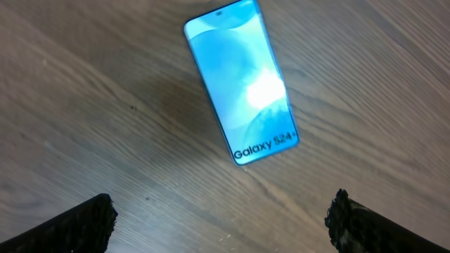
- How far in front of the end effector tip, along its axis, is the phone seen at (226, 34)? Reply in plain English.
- The phone seen at (226, 34) lies ahead of the gripper tips, along the gripper axis, by 7 inches.
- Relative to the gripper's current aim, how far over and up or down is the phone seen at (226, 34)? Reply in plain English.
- The end effector points straight at the phone seen at (226, 34) after shifting 0 inches right and 2 inches up.
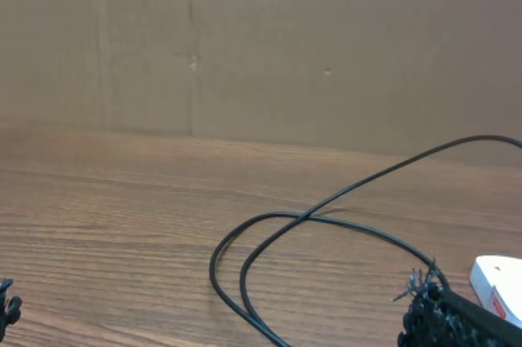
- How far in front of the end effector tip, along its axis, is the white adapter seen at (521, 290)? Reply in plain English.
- The white adapter seen at (521, 290) lies ahead of the gripper tips, along the gripper axis, by 6 inches.
